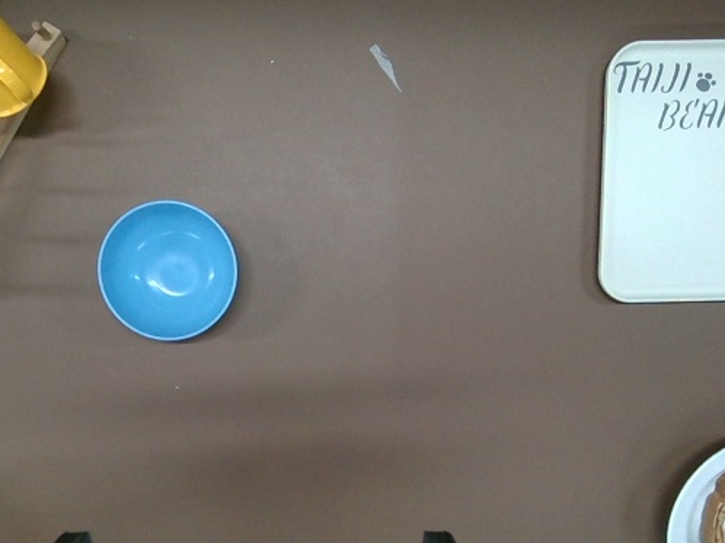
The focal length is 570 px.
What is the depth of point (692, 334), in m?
0.604
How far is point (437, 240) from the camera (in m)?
0.591
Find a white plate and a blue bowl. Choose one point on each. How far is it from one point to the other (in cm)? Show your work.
White plate: pixel (679, 99), depth ~ 57.5 cm
Blue bowl: pixel (168, 264), depth ~ 57.9 cm
Gap across the image ~ 55.2 cm
Depth gap = 57.9 - 57.5 = 0.4 cm
Total distance = sqrt(gap across the image**2 + depth gap**2) = sqrt(55.2**2 + 0.4**2) = 55.2 cm
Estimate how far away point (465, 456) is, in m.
0.616
